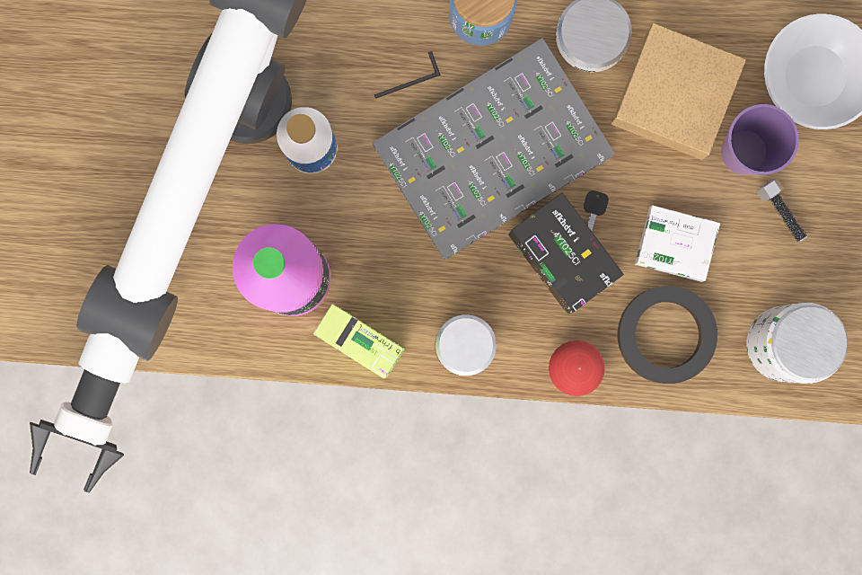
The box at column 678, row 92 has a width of 0.1 metres.
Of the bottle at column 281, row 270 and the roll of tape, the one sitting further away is the roll of tape.
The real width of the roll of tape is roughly 0.1 metres.
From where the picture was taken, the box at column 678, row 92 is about 1.9 metres away.
